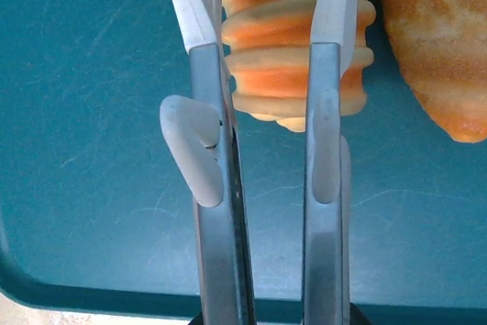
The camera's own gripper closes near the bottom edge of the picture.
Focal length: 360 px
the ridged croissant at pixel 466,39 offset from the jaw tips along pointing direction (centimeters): 7.2
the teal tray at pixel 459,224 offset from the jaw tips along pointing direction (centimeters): 8.4
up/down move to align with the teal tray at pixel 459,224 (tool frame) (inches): down by 0.8
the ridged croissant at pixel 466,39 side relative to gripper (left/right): right
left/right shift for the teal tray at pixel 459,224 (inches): right by 3.6
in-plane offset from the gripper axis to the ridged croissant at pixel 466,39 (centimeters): right by 6.7, then up by 6.5
